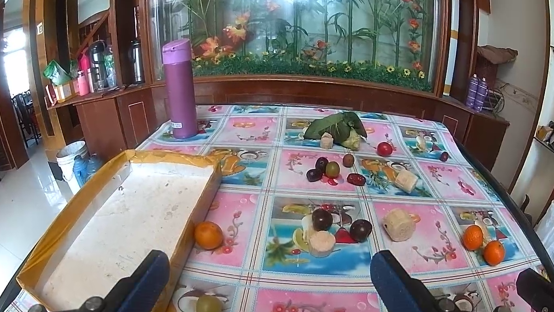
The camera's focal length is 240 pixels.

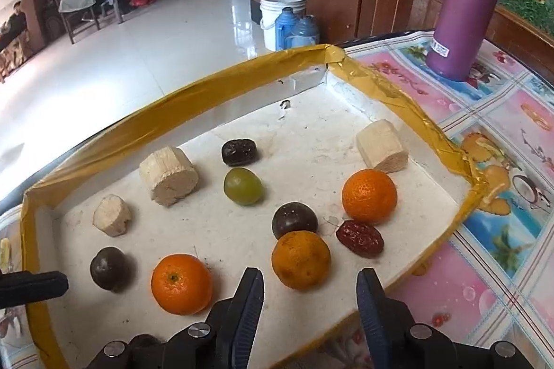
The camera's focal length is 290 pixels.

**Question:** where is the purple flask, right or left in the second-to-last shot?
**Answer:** Left

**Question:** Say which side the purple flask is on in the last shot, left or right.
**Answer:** Right

